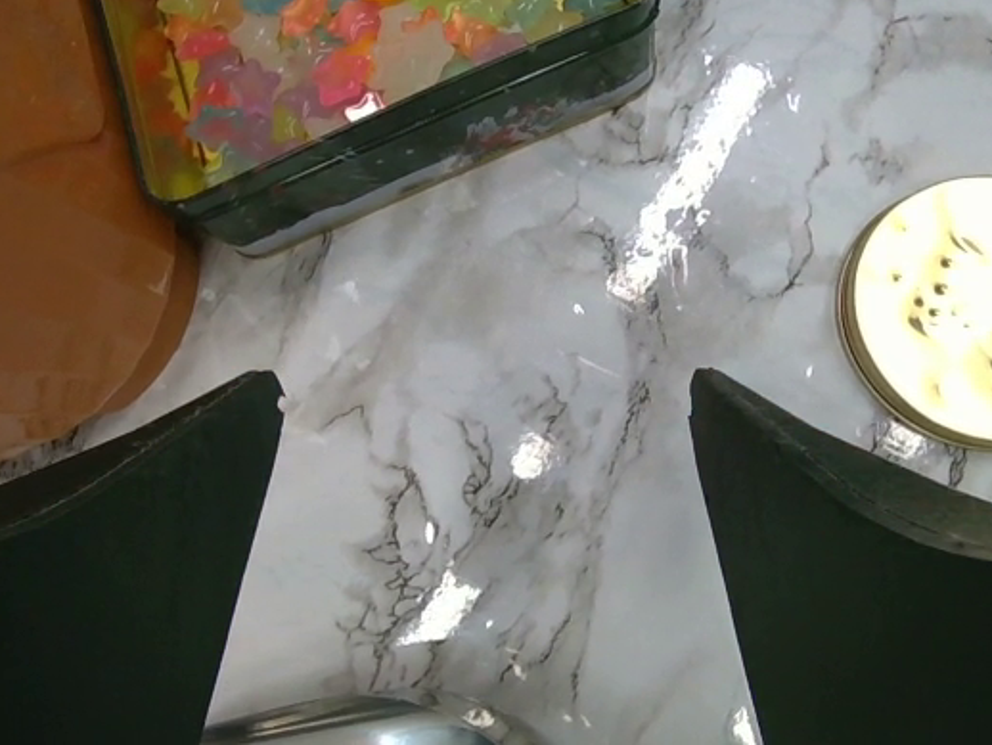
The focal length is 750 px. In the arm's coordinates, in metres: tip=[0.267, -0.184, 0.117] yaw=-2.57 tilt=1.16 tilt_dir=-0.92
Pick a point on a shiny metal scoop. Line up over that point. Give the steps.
Shiny metal scoop: pixel (412, 715)
Going straight down, the gripper lands at: (544, 436)
Gap right in the image ≈ -0.041 m
Gap up in the image ≈ -0.084 m
Image right, in the arm's axes = (cos(yaw), sin(yaw)) = (cos(-2.57), sin(-2.57)) = (-0.841, -0.541)
Image up, in the arm's axes = (-sin(yaw), cos(yaw)) = (0.541, -0.841)
Move = gap right × image right + gap up × image up = -0.041 × (-0.841, -0.541) + (-0.084) × (0.541, -0.841) = (-0.011, 0.093) m
New position = tip + move = (0.267, -0.184) + (-0.011, 0.093) = (0.256, -0.091) m
Length of the move = √((-0.011)² + 0.093²) = 0.094 m
Lined up before moving (within 0.02 m)? 0.094 ≥ 0.02, so no
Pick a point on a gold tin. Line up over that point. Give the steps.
Gold tin: pixel (977, 290)
Going straight down, the gripper lands at: (544, 436)
Gap right in the image ≈ 0.133 m
Gap up in the image ≈ 0.039 m
Image right, in the arm's axes = (cos(yaw), sin(yaw)) = (cos(-2.57), sin(-2.57)) = (-0.841, -0.541)
Image up, in the arm's axes = (-sin(yaw), cos(yaw)) = (0.541, -0.841)
Move = gap right × image right + gap up × image up = 0.133 × (-0.841, -0.541) + 0.039 × (0.541, -0.841) = (-0.091, -0.105) m
New position = tip + move = (0.267, -0.184) + (-0.091, -0.105) = (0.176, -0.289) m
Length of the move = √((-0.091)² + (-0.105)²) = 0.139 m
Lined up before moving (within 0.02 m)? 0.139 ≥ 0.02, so no
